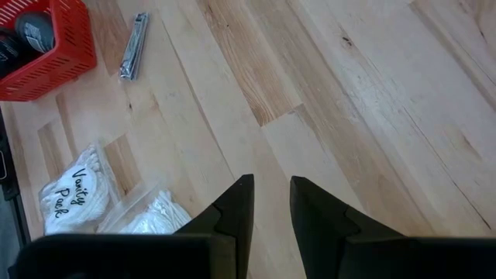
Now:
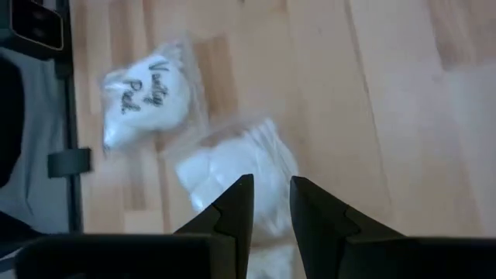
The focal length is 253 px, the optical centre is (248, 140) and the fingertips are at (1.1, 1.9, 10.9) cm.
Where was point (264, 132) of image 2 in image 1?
[163, 201]
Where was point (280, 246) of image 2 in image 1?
out of view
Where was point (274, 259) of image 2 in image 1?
out of view
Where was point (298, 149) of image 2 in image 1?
[189, 206]
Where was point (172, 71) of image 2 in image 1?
[89, 174]
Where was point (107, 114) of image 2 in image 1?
[46, 220]
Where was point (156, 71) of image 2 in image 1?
[77, 177]
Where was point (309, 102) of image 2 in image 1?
[189, 169]
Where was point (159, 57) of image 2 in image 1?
[78, 166]
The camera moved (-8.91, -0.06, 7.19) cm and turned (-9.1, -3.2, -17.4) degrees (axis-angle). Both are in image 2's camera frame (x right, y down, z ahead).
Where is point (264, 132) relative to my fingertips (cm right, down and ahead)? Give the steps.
Same point in image 1: (163, 201)
Lens distortion: small
Corrected for the turn = (163, 201) rotated by (9.1, 3.2, 17.4) degrees = (172, 135)
Shift in x = 172 - 264 = -92 px
Pixels from centre = 172 - 248 = -76 px
Depth = (focal length * move right - pixels from centre * move ahead) / shift = (253 * (-8.91) - (-76) * 7.19) / (-92) = (-2254.23 - (-546.44)) / (-92) = -1707.79 / (-92) = 18.6 cm
Right of the camera = (x - centre x) * depth / focal length = (264 - 248) * 18.6 / 253 = 1.2 cm
Down from the camera = (y - centre y) * depth / focal length = (132 - 140) * 18.6 / 253 = -0.6 cm
Offset = (right, down, depth) - fingertips = (1.2, -0.6, 18.6) - (1.1, 1.9, 10.9) = (0.1, -2.5, 7.7) cm
Between the fingers? no
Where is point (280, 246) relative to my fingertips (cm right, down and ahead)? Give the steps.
Same point in image 1: out of view, so can't triangulate
Estimated depth ≈ 17.6 cm
Right of the camera = (x - centre x) * depth / focal length = (280 - 248) * 17.6 / 253 = 2.2 cm
Down from the camera = (y - centre y) * depth / focal length = (246 - 140) * 17.6 / 253 = 7.4 cm
Offset = (right, down, depth) - fingertips = (2.2, 7.4, 17.6) - (1.1, 1.9, 10.9) = (1.1, 5.5, 6.7) cm
Between the fingers? no
